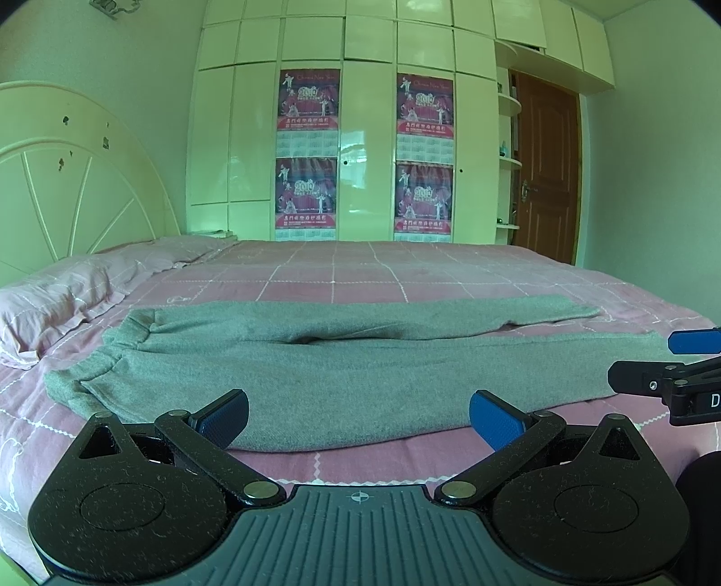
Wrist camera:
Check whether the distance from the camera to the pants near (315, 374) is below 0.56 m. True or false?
True
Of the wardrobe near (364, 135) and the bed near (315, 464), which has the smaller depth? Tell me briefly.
The bed, it seems.
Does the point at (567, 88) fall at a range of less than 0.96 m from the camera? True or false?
False
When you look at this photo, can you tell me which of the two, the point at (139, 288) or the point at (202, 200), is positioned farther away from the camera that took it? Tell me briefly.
The point at (202, 200), I'd say.
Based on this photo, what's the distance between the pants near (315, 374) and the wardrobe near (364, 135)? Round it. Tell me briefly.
About 1.9 m apart.
